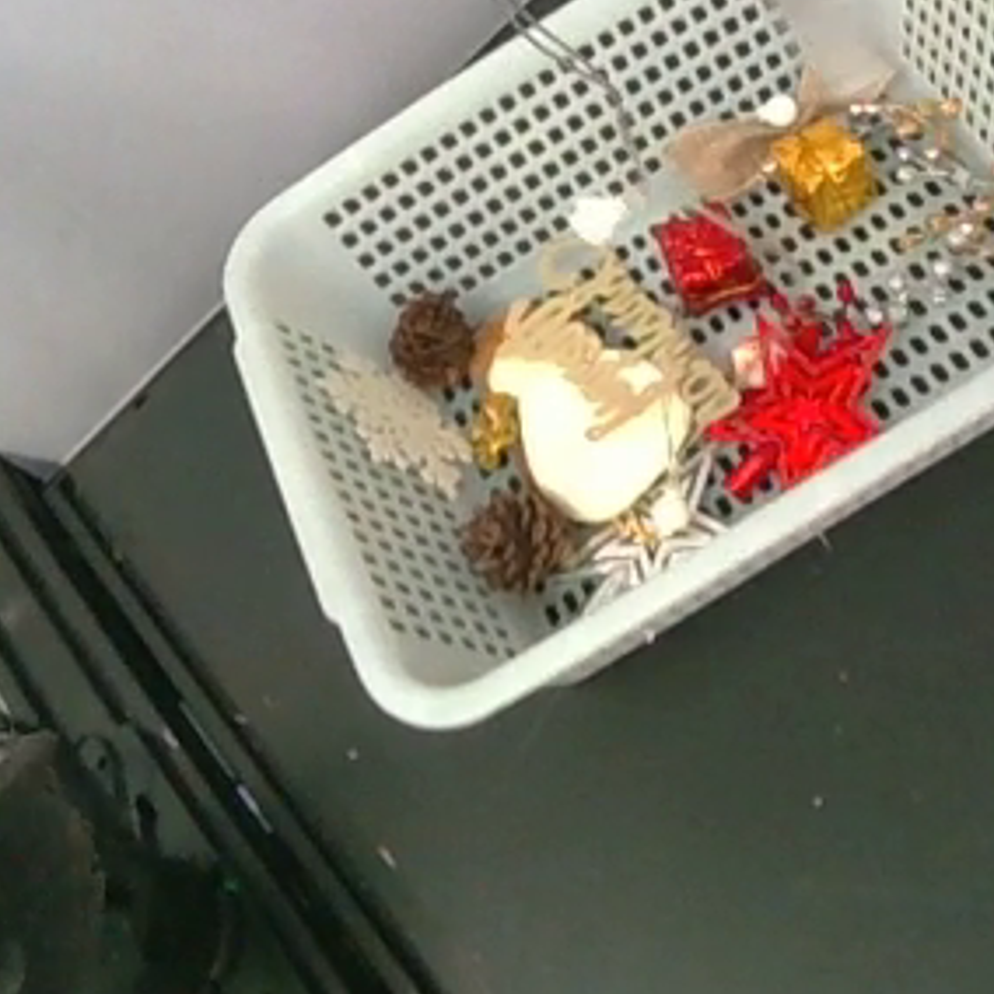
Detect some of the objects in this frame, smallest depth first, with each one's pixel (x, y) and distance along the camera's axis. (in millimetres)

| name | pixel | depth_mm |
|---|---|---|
| red gift box ornament | [806, 411] | 565 |
| brown pine cone | [516, 540] | 573 |
| gold gift box ornament | [827, 173] | 594 |
| red gift box ornament | [705, 260] | 598 |
| white snowflake ornament | [397, 425] | 605 |
| gold gift box ornament | [495, 428] | 620 |
| brown pine cone | [432, 341] | 633 |

